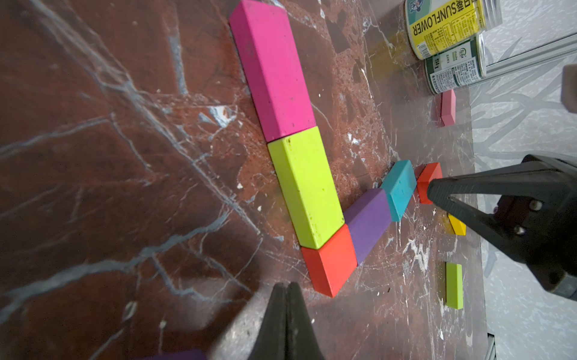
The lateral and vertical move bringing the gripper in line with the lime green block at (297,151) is 6 millimeters to the right and 52 millimeters up.
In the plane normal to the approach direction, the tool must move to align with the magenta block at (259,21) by 13 millimeters to the left and 107 millimeters up.
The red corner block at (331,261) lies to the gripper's right.
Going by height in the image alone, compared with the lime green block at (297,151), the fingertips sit lower.
